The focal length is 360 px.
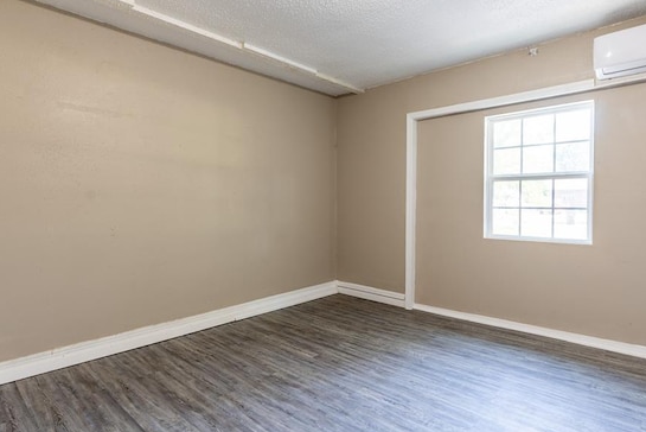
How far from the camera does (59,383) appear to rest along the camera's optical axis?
8.18ft

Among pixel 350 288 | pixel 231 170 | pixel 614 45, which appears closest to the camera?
pixel 614 45

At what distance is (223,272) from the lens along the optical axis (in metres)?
3.70

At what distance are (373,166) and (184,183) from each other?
7.30 ft

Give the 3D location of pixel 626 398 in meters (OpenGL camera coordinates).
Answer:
(1.90, -1.14, -2.17)

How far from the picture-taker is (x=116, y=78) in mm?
2940

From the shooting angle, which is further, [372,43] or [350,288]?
[350,288]

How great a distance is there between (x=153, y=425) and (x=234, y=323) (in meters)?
1.65

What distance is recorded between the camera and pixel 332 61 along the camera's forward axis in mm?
3590

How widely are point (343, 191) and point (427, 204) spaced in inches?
48.4

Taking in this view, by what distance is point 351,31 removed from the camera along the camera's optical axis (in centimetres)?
293

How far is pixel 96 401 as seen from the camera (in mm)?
2276

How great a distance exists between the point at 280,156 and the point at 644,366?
3.78 metres

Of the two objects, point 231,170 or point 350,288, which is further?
point 350,288

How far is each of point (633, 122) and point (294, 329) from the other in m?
3.39

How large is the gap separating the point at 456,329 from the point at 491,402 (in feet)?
4.14

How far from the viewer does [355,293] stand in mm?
4678

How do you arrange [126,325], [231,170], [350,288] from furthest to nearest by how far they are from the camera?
1. [350,288]
2. [231,170]
3. [126,325]

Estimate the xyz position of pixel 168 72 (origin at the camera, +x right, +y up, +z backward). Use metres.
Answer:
(-1.38, 1.29, -3.23)

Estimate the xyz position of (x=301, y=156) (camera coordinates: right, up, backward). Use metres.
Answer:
(-0.26, 0.75, -4.44)

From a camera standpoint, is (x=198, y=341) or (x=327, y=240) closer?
(x=198, y=341)

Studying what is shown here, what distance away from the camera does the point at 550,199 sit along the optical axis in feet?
10.5

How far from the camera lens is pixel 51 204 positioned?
2678 mm
